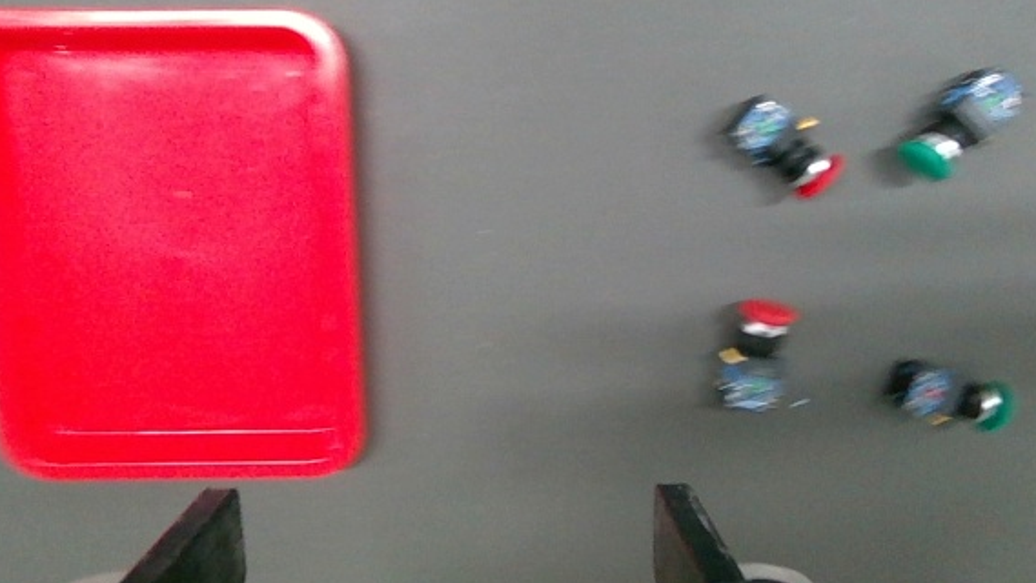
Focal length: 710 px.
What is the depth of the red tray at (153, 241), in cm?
51.1
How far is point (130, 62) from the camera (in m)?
0.49
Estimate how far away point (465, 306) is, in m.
0.53
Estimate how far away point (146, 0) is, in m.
0.48
